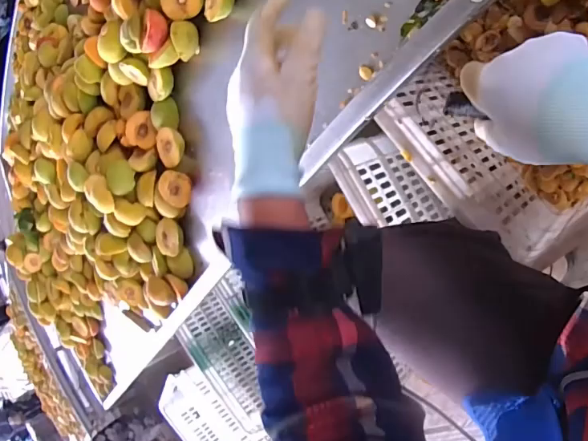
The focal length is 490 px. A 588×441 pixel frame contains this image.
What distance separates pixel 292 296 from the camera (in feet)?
1.156

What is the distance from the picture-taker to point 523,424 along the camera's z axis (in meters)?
0.262

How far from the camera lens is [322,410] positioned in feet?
1.101

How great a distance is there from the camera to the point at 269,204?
34.7cm

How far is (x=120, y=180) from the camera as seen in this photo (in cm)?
79.8

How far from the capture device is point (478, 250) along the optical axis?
1.545 feet

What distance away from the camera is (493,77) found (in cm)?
29.0
